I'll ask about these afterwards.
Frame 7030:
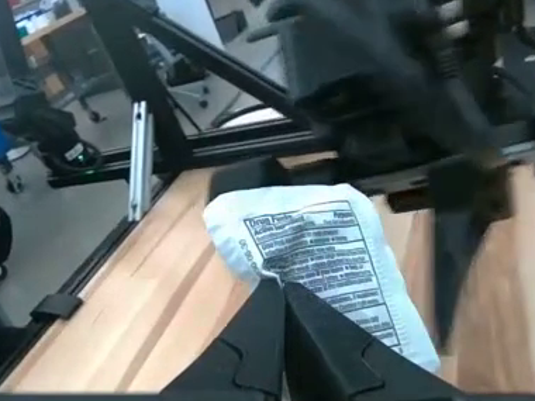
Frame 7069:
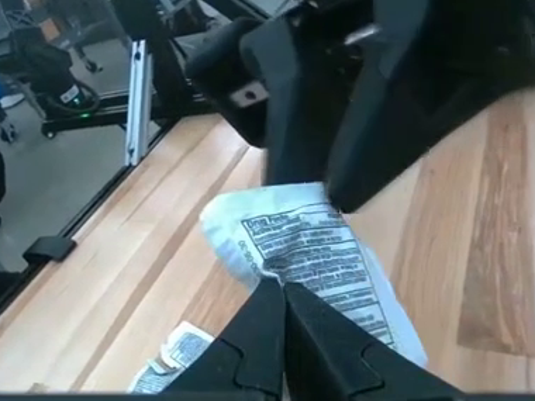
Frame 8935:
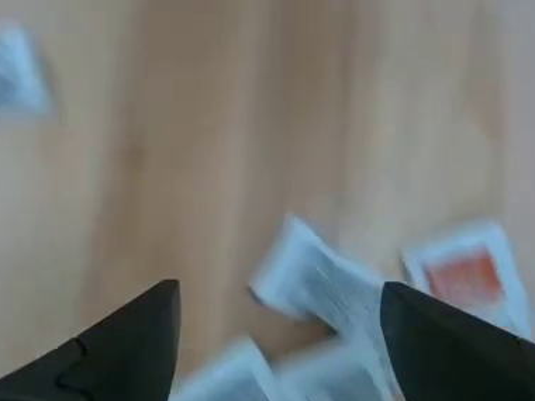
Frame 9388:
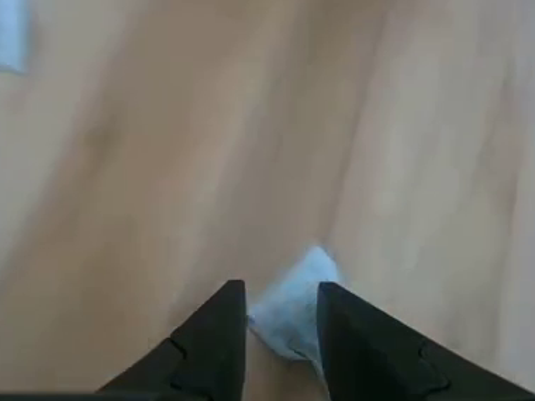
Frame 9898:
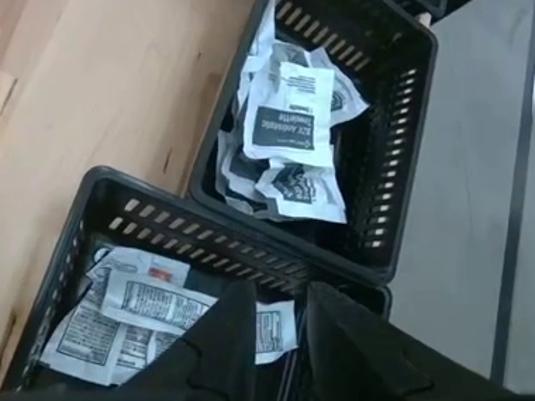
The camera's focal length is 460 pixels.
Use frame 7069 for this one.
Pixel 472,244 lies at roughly 295 millimetres from the camera.
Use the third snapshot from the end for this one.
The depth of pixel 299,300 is 141 millimetres.
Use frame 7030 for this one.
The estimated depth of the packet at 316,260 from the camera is 122 millimetres.
